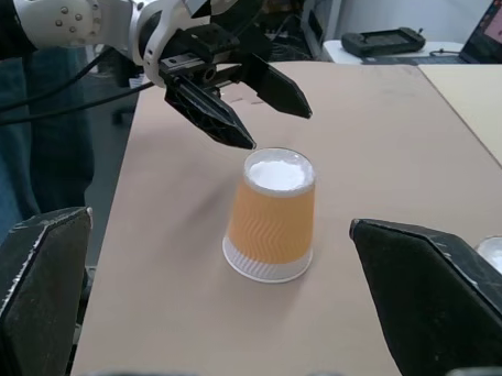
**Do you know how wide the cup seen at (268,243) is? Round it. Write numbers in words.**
six centimetres

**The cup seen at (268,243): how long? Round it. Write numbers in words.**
ten centimetres

